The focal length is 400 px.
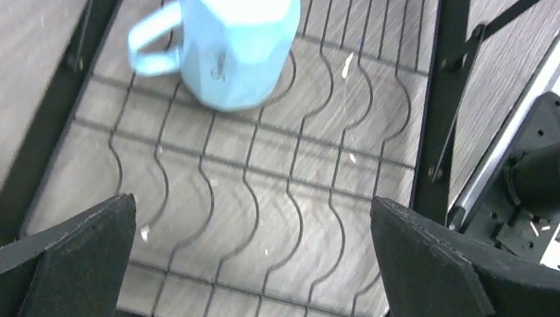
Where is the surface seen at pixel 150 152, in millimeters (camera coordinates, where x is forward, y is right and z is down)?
(323, -106, -5)

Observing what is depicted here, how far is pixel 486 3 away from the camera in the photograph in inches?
17.02

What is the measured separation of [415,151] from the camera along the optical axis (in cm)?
37.0

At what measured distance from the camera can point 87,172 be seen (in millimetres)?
308

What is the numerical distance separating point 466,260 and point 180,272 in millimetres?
257

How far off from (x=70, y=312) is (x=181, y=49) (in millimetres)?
218

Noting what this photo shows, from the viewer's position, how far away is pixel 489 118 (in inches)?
15.57

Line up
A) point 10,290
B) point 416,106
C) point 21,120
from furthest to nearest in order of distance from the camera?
point 416,106 > point 21,120 > point 10,290

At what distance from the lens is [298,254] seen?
0.33 metres

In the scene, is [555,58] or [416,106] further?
[555,58]

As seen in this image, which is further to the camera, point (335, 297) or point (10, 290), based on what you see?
point (335, 297)

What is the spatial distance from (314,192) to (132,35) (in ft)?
0.61

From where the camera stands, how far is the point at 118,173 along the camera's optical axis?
313 mm

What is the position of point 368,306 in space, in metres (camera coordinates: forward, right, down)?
(0.329, 0.072, 0.120)

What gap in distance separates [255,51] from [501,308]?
19.7 centimetres

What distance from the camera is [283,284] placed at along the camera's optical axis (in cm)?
32.0

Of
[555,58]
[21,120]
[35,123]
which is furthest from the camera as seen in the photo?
[555,58]

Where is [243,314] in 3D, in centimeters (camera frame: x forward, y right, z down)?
(30.8, -2.8, 12.0)

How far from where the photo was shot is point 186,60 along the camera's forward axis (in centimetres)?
27.7

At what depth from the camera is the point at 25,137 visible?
0.26 m

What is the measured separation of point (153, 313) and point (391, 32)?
32.7 cm

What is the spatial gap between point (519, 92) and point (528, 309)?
0.41 m

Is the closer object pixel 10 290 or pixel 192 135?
pixel 10 290
